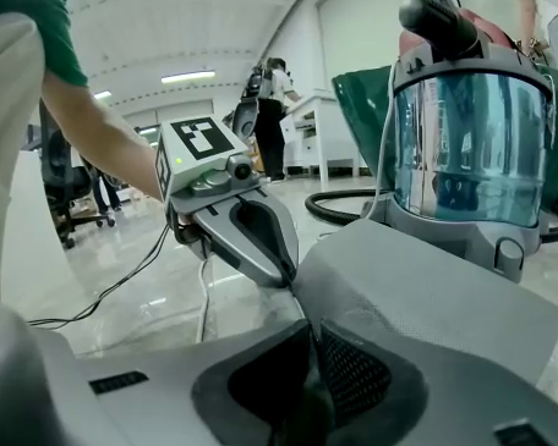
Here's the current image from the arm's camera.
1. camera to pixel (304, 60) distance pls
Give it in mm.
About 2071 mm
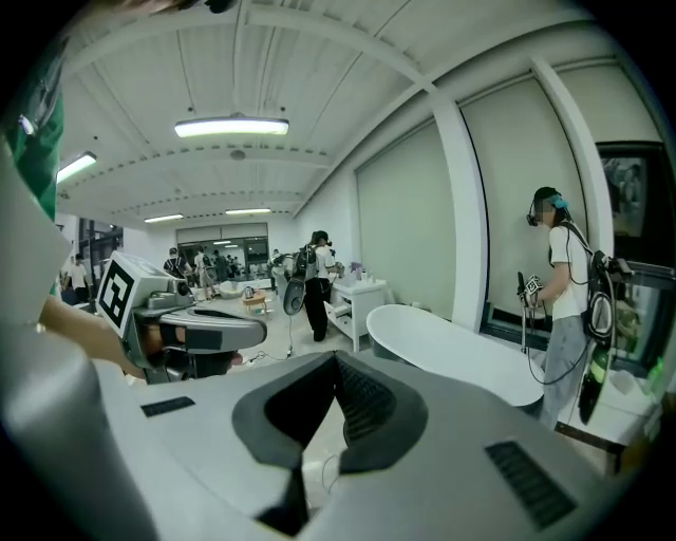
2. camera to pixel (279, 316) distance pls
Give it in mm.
About 2956 mm
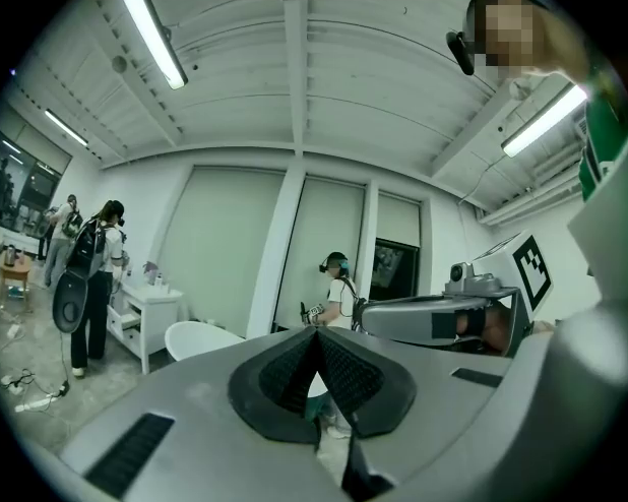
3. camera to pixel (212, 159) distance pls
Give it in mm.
About 1698 mm
